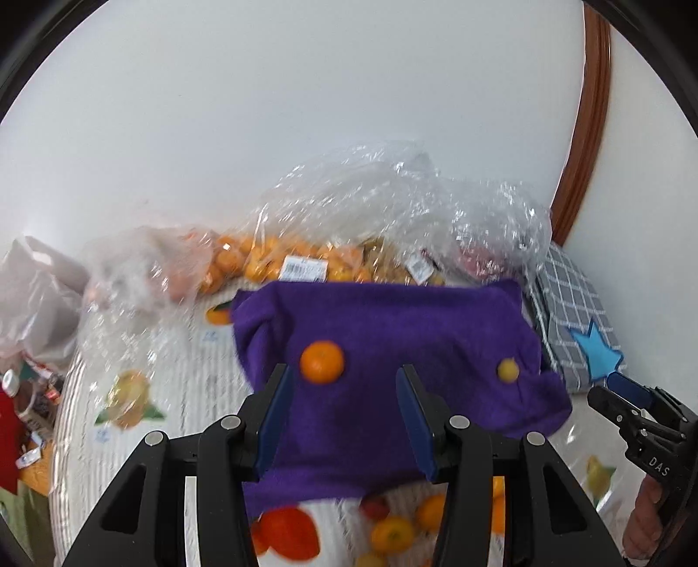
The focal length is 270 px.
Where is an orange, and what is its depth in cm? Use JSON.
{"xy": [321, 359], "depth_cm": 23.5}
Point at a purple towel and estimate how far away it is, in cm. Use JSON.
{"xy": [345, 443], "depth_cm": 20.5}
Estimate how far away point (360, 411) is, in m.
0.230
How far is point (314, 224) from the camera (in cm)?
35.3
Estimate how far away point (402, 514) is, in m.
0.164
